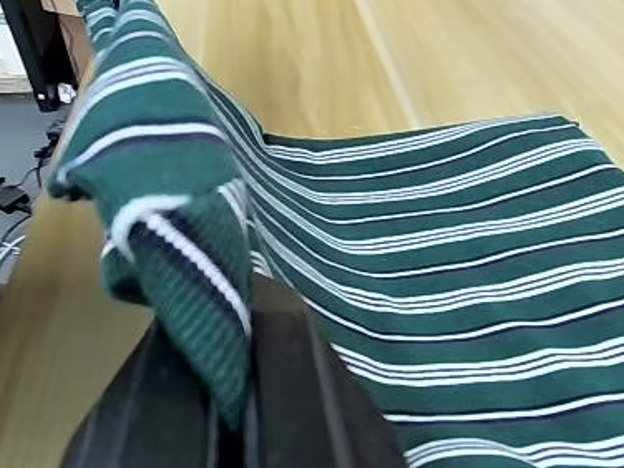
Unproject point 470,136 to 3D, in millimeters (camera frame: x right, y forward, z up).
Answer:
(88, 303, 55)

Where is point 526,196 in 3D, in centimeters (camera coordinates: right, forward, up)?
(10.5, 26.9, 1.8)

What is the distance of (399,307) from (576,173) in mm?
127

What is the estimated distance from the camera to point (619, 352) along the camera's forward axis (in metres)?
0.206

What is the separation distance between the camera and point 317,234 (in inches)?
9.83

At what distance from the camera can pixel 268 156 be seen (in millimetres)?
296

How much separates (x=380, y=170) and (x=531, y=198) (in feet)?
0.246

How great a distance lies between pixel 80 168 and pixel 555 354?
0.631 ft

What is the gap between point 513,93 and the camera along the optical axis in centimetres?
35.4

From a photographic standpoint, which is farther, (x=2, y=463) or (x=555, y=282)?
(x=555, y=282)

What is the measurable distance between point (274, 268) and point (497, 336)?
3.62 inches

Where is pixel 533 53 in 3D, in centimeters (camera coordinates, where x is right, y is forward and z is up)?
(15.7, 39.2, 12.9)

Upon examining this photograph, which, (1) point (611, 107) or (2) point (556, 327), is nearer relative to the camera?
(2) point (556, 327)

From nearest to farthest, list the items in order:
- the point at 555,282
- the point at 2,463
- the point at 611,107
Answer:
1. the point at 2,463
2. the point at 555,282
3. the point at 611,107

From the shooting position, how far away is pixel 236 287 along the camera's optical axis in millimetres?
65

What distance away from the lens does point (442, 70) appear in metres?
0.376

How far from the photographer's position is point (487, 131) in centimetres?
30.4

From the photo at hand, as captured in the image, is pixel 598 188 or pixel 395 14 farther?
pixel 395 14

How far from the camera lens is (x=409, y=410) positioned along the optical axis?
18.8 centimetres

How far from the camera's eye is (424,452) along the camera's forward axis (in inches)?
7.00

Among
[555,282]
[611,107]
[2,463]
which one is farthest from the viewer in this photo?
[611,107]

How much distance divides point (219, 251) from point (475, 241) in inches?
8.02
